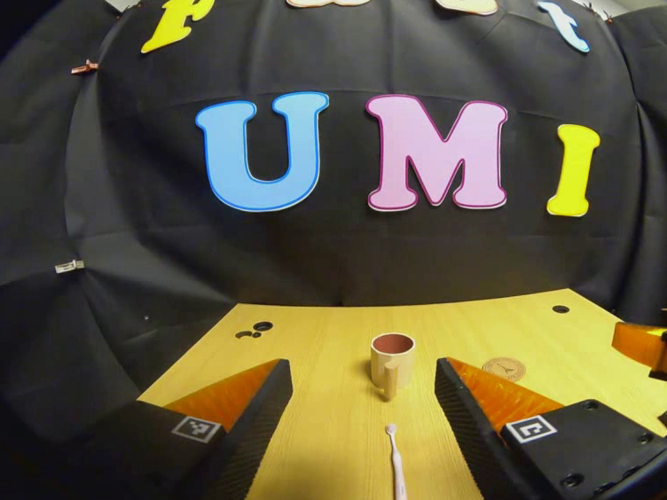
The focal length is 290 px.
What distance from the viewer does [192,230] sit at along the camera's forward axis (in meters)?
0.719

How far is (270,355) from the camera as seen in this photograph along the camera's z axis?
571mm

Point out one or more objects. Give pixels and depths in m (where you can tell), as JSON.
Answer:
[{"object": "toothbrush", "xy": [397, 464]}, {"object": "table", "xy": [330, 480]}, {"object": "cup", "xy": [391, 361], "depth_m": 0.420}]

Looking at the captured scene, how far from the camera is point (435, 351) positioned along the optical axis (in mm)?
548

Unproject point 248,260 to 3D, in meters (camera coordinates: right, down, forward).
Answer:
(-0.235, 0.033, 0.761)

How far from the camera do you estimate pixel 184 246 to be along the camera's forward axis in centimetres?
73.4

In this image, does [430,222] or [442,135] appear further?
[430,222]

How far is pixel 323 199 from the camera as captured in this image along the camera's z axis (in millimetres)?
682

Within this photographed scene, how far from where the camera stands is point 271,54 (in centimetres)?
52.9

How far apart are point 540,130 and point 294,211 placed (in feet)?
2.310

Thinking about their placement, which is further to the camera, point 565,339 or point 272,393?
point 565,339

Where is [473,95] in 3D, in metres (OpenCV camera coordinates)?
(0.330, -0.428, 0.532)

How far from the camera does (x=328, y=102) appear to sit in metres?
0.578

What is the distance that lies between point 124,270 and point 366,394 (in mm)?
724

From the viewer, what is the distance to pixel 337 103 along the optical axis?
578 millimetres

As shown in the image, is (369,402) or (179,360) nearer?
(369,402)

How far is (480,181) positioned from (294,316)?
0.637m

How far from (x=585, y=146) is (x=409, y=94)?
55.8 cm
